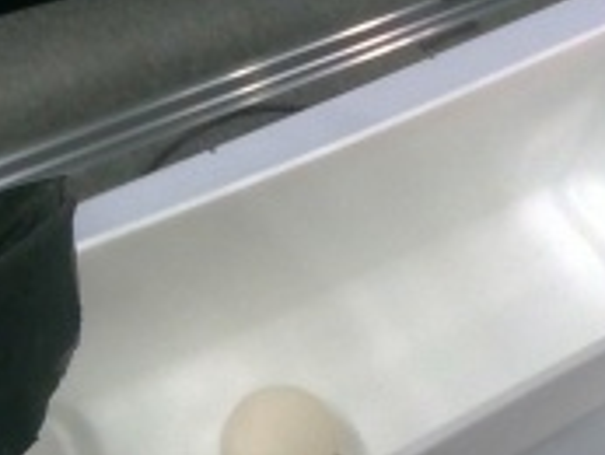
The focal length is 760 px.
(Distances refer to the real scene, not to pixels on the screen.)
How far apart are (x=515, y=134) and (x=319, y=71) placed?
1019 millimetres

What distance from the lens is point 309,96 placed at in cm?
127.2

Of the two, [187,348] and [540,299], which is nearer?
[187,348]

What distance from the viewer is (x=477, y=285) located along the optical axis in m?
0.314

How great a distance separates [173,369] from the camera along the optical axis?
28.9 cm

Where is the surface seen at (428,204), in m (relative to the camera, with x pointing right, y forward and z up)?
(0.048, 0.290, 0.009)

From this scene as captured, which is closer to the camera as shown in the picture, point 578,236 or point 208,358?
point 208,358

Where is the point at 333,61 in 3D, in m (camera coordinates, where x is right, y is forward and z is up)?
(0.055, 1.278, 0.283)

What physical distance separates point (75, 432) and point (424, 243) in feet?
0.494

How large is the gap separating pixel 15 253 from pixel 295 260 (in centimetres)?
20.2

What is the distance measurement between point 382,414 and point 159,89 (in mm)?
1055

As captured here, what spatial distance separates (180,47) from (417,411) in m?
1.122

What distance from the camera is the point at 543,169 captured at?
314mm

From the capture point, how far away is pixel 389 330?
0.305 m

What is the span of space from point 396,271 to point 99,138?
3.214 feet

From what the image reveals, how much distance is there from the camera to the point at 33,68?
4.248 feet

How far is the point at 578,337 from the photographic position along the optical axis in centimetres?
29.8

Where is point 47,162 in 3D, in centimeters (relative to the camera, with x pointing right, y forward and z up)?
(-39.7, 119.1, 10.2)

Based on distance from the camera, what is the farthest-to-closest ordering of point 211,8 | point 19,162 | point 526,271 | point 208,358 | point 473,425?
point 211,8 → point 19,162 → point 526,271 → point 208,358 → point 473,425

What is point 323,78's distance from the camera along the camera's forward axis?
4.206 ft

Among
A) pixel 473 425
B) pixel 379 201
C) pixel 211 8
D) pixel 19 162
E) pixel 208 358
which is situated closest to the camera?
pixel 473 425

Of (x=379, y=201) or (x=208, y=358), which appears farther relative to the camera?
(x=208, y=358)

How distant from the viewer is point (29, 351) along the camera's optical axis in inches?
3.06
